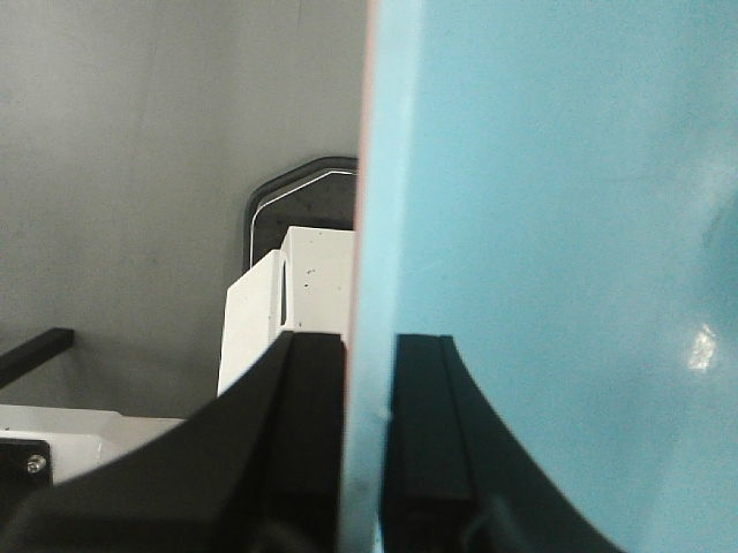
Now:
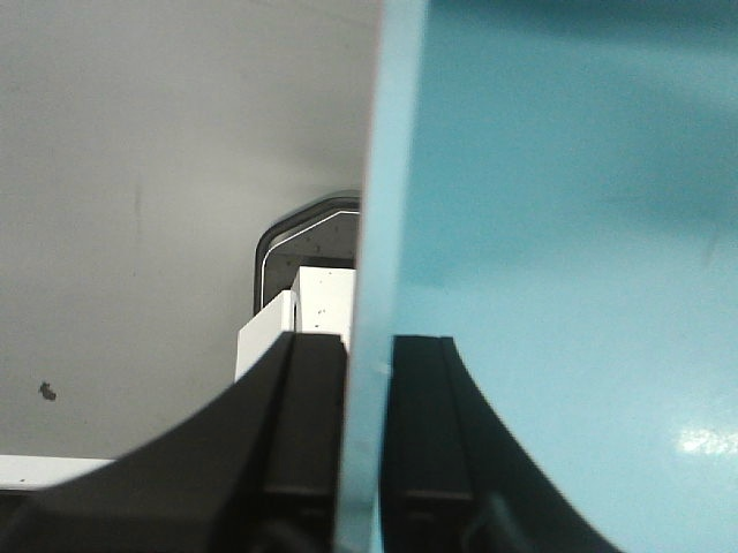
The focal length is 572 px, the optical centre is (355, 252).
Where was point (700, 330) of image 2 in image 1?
[686, 242]
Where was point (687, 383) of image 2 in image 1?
[671, 292]
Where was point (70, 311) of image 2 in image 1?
[49, 262]
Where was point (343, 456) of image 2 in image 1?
moved
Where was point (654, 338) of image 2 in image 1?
[643, 249]
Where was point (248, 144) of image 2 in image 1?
[231, 96]
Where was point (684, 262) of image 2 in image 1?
[674, 177]
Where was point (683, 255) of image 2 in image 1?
[674, 171]
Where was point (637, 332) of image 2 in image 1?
[627, 243]
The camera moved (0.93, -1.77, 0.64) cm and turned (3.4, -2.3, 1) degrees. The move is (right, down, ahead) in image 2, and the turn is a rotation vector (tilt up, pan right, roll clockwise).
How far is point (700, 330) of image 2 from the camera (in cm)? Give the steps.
Match in image 1: (686, 242)
Lens distortion: small
Corrected for the turn = (686, 242) rotated by (-3.4, 2.3, -1) degrees = (718, 270)
Disparity in y = 270 − 330 = -60 px
Pixels from centre = 270 − 252 = 18 px
Depth = (focal length × move down − pixels from centre × move ahead) / disparity = (572 × (-1.77) − 18 × 0.64) / (-60) = (-1012.44 − 11.52) / (-60) = -1023.96 / (-60) = 17.1 cm
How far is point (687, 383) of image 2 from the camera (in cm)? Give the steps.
Match in image 1: (671, 292)
Lens distortion: small
Corrected for the turn = (671, 292) rotated by (-3.4, 2.3, -1) degrees = (705, 322)
Disparity in y = 322 − 383 = -61 px
Pixels from centre = 322 − 252 = 70 px
Depth = (focal length × move down − pixels from centre × move ahead) / disparity = (572 × (-1.77) − 70 × 0.64) / (-61) = (-1012.44 − 44.8) / (-61) = -1057.24 / (-61) = 17.3 cm
